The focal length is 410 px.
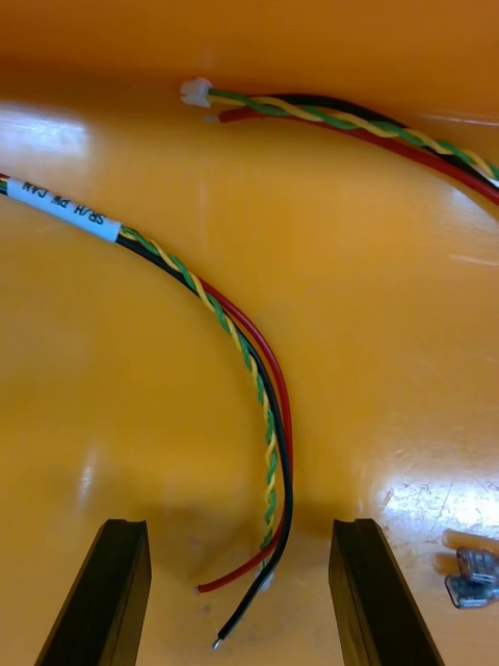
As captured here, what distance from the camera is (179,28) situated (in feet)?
0.200

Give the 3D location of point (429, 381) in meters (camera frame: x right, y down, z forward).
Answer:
(0.044, 0.011, 0.095)

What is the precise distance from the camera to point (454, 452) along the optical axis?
100 mm

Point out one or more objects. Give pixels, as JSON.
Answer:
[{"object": "cable", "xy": [256, 384]}]

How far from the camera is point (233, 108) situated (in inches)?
3.07

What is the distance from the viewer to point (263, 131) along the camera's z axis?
8.0cm

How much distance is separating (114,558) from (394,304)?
82 millimetres

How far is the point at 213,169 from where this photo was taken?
0.083m

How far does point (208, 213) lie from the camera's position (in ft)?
0.280

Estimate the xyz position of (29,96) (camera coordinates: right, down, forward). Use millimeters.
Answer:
(-41, -46, 79)

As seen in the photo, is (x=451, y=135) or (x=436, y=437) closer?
(x=451, y=135)

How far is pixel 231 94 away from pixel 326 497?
0.094 metres

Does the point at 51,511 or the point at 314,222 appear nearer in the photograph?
the point at 314,222

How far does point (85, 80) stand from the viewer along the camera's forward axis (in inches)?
3.08

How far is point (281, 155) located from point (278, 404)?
55 mm

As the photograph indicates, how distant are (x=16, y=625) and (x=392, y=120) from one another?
0.166 metres

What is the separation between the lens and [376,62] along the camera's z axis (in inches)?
2.52
